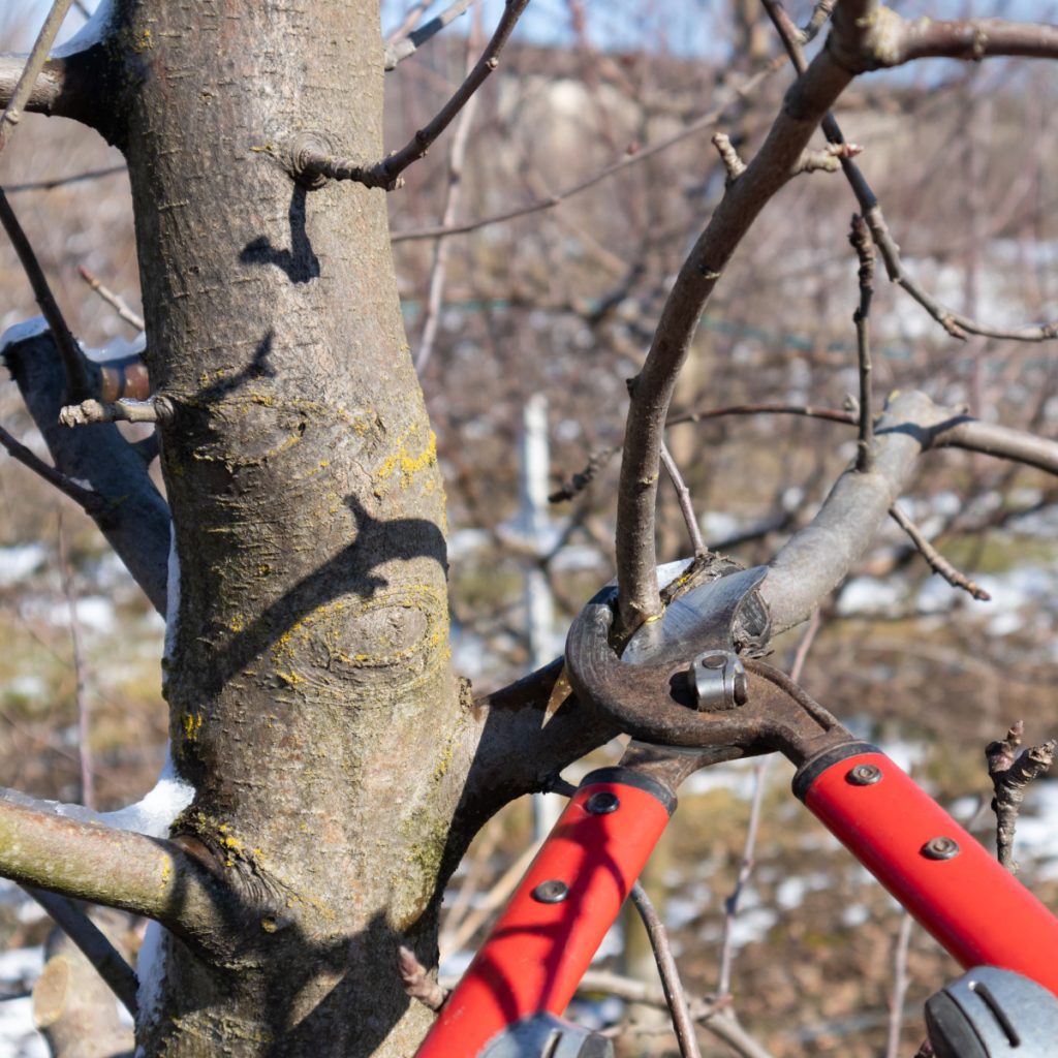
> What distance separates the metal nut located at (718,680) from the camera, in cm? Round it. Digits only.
55
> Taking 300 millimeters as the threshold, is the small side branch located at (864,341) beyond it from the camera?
Yes
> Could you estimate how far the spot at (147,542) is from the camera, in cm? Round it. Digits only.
62
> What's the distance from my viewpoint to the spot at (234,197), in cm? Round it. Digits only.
51
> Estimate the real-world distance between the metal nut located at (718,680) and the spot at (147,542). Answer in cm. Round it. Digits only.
22
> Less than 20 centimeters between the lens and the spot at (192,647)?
No
